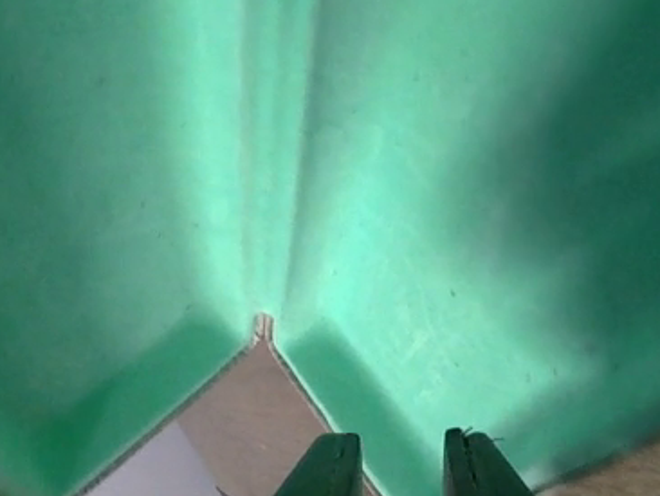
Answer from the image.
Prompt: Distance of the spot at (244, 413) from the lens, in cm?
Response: Roughly 40.0 centimetres

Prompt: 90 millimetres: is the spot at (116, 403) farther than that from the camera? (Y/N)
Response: Y

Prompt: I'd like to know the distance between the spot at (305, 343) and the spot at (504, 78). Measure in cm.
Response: Roughly 10.9 centimetres

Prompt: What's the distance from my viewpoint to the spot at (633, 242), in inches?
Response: Roughly 3.2 inches

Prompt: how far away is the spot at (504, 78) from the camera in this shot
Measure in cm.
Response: Roughly 8.4 centimetres

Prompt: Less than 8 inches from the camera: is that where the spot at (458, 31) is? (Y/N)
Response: Y

